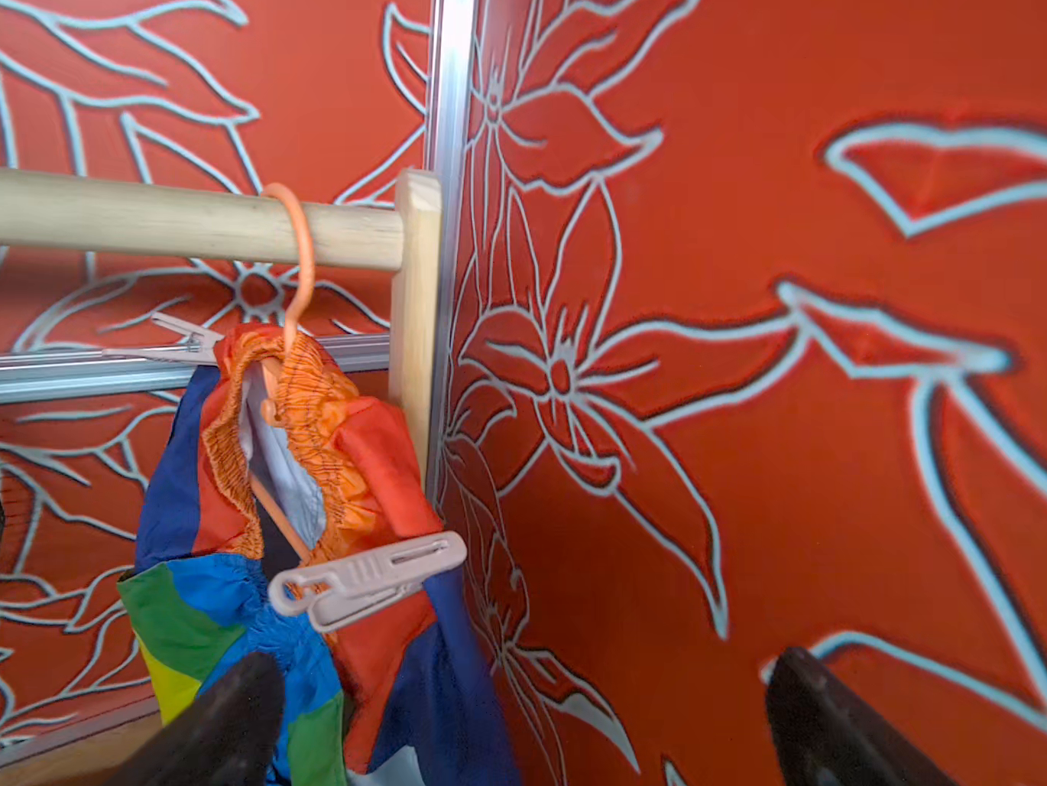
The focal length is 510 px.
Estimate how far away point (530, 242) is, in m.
0.438
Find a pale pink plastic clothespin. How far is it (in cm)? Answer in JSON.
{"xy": [364, 576], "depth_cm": 17.5}
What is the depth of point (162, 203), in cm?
22.0
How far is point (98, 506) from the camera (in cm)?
51.2
